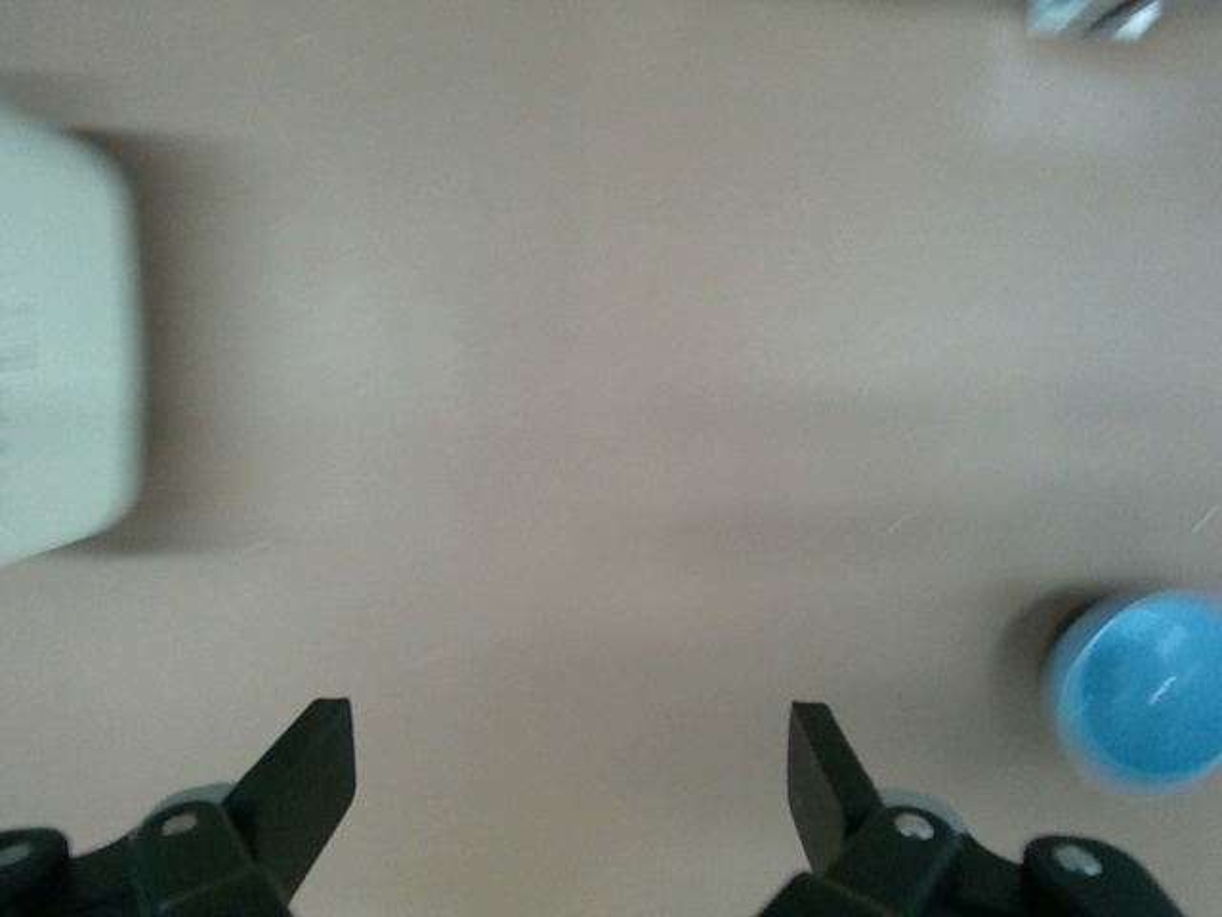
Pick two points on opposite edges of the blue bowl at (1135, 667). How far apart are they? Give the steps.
True span ≈ 12.5 cm
Opposite edges: (1134, 598), (1134, 788)
Span in pixels = 788 − 598 = 190 px
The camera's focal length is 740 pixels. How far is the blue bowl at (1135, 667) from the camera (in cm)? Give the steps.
Distance = focal length × true span / span in pixels = 740 × 12.5 / 190 = 48.7 cm
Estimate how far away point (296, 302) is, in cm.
48.2
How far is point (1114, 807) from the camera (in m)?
0.565
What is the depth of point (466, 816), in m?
0.530
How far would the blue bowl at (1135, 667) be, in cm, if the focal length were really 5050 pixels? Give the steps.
Distance = focal length × true span / span in pixels = 5050 × 12.5 / 190 = 332.2 cm
